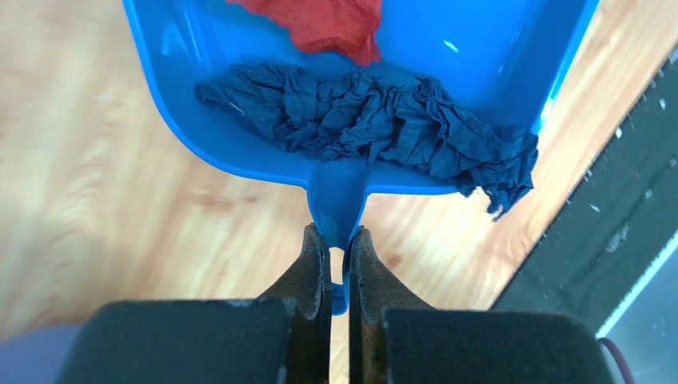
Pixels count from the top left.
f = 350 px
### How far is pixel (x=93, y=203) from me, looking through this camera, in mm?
289

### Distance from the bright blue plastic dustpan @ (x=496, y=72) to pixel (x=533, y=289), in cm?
30.0

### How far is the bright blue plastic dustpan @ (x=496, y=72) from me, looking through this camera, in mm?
112

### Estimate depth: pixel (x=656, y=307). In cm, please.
35.6

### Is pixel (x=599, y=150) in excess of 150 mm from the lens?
Yes.

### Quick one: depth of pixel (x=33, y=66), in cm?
25.9

